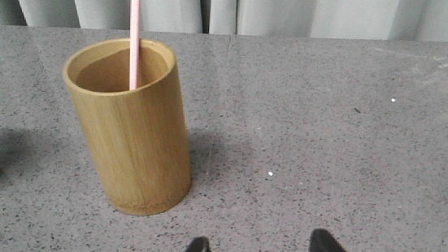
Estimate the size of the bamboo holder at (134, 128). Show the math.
Actual size: about 14.7 cm
Edge pixels: (110, 40), (169, 208)
Size in the image = sqrt((169 - 110)^2 + (208 - 40)^2) = 178 px
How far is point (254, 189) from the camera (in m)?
0.380
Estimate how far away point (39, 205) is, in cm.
35.9
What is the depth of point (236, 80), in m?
0.521
